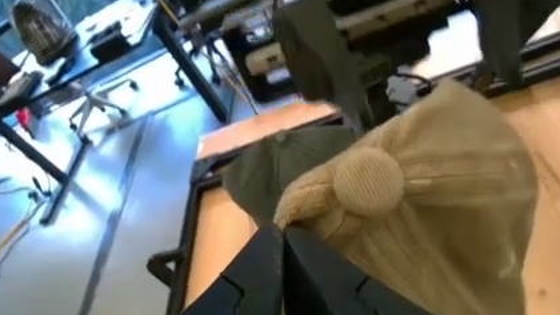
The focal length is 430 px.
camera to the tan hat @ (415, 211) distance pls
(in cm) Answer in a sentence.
It's 12 centimetres away.

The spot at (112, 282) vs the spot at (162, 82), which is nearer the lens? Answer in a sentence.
The spot at (112, 282) is closest.

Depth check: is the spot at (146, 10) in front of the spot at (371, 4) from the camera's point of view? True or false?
False.

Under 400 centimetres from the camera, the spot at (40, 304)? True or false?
True.

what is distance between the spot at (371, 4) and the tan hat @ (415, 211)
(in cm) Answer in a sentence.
I'd say 15 centimetres.

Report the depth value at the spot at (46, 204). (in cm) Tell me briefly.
About 300 centimetres from the camera.

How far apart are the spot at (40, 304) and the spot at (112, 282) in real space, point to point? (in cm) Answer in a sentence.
It comes to 51 centimetres.

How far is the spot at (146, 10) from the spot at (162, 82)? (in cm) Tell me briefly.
Looks like 144 centimetres.

